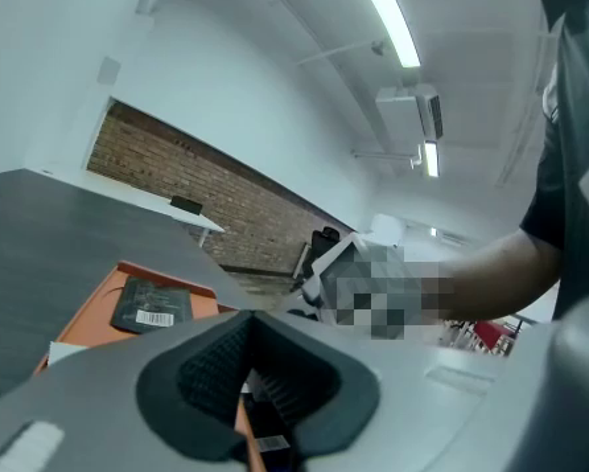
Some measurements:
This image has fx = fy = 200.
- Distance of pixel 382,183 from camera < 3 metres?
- no
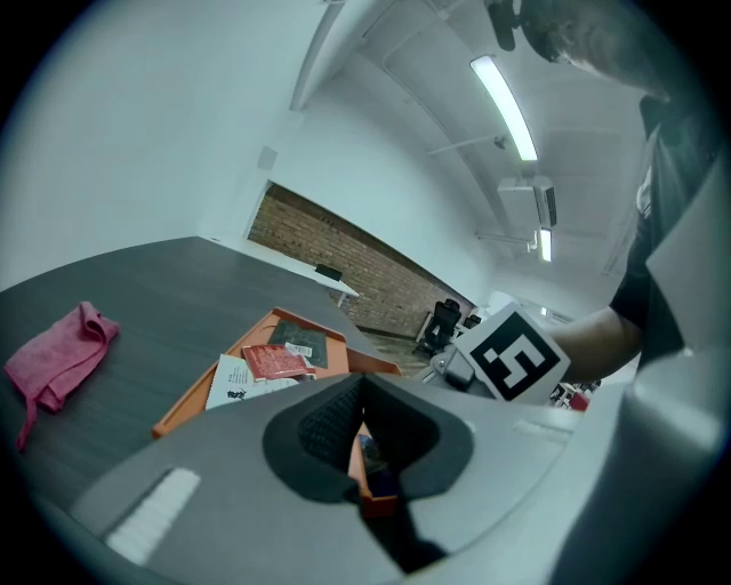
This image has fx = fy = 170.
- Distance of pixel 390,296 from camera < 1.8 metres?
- no
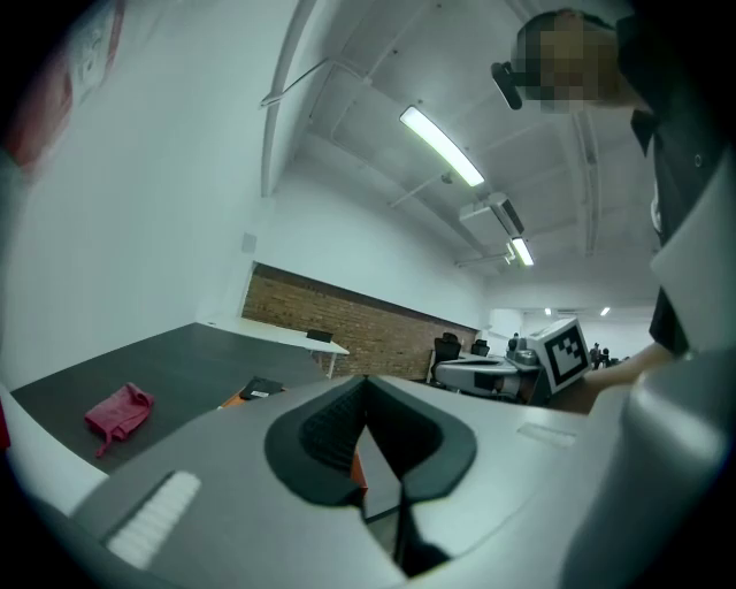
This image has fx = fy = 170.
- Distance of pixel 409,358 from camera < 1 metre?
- no
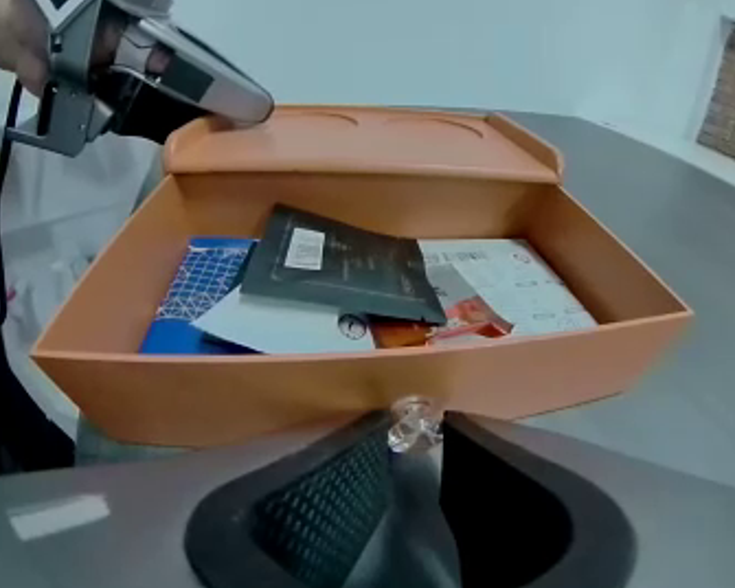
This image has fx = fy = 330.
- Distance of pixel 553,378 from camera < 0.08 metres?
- no
